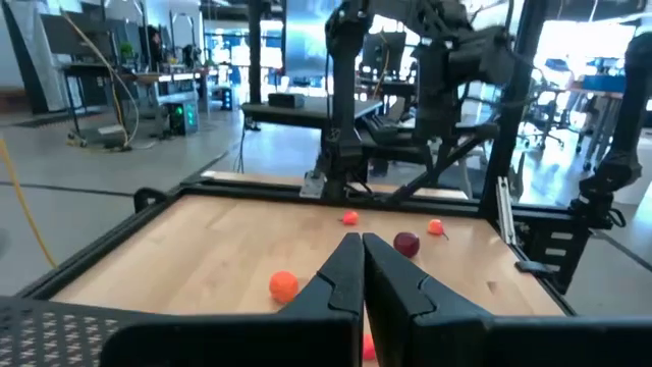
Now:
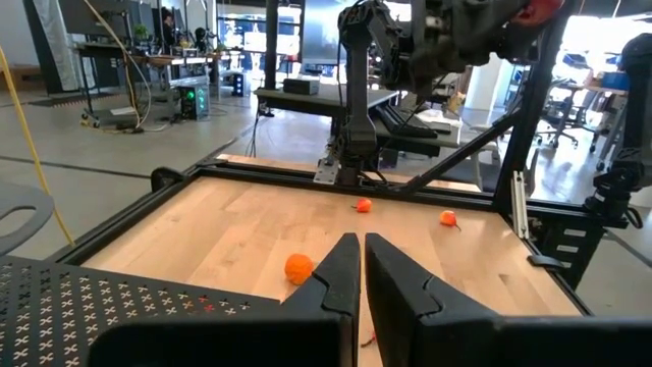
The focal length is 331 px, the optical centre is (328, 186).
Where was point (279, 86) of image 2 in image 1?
[264, 100]
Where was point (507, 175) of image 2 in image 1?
[492, 182]
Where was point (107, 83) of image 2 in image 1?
[94, 101]
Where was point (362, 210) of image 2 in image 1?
[348, 223]
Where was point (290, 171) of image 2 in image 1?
[276, 186]
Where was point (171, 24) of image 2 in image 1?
[158, 42]
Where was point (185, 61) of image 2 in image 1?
[173, 78]
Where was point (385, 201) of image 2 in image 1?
[372, 212]
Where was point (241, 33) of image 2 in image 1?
[229, 47]
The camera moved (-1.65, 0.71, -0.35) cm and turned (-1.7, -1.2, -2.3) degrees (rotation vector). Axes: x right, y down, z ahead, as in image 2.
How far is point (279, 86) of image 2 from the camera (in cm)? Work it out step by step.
Match in image 1: (264, 100)
Lens distortion: small
Corrected for the turn = (264, 100) rotated by (1.7, 1.2, 2.3) degrees = (274, 87)
Parallax in x = 274 - 279 = -5 px, too small to triangulate
Depth ≈ 133.0 cm
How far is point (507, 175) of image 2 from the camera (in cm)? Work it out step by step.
Match in image 1: (492, 182)
Lens distortion: small
Corrected for the turn = (492, 182) rotated by (1.7, 1.2, 2.3) degrees = (501, 179)
Parallax in x = 501 - 507 = -6 px, too small to triangulate
Depth ≈ 73.6 cm
